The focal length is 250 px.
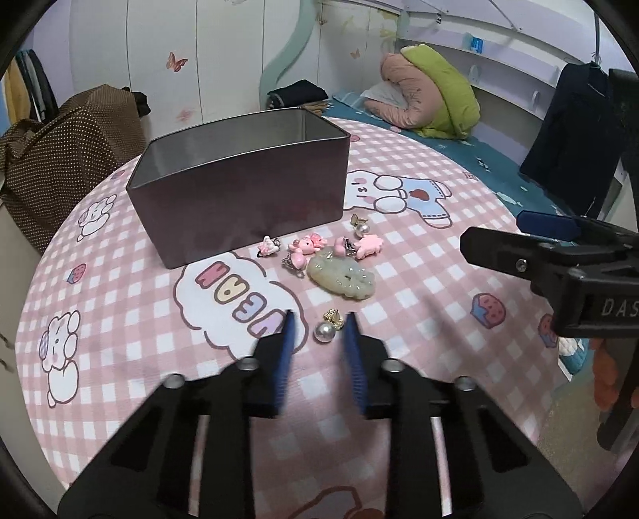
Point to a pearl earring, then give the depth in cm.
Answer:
(360, 228), 17.3 cm

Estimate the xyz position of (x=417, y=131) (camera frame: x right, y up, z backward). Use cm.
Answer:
(54.7, 70.8, -117.2)

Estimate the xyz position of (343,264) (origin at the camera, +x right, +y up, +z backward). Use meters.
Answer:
(0.014, -0.004, -0.149)

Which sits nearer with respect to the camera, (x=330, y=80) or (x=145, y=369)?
(x=145, y=369)

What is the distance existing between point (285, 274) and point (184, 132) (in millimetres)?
150

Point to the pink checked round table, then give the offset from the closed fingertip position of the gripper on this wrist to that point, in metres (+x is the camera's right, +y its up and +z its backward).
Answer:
(418, 279), offset (0.065, 0.020, -0.022)

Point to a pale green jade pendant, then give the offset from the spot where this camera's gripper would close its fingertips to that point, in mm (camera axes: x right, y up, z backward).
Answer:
[342,277], offset (13, 23, -12)

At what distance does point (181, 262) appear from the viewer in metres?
0.151

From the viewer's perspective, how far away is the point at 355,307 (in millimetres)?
138

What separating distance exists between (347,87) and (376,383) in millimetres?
1923

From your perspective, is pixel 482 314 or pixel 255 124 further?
pixel 255 124

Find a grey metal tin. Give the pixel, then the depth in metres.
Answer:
(239, 187), 0.134 metres

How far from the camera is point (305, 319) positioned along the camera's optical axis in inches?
5.20

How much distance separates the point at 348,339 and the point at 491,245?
7.7cm

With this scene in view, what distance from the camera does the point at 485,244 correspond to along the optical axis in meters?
0.092

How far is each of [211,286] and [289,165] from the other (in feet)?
0.292

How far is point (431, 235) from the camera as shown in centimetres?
18.2

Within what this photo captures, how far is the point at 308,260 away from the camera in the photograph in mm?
161

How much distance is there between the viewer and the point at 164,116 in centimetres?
100.5

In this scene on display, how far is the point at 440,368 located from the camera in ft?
0.364

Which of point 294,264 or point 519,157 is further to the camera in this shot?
point 519,157

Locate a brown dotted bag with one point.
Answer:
(60, 160)
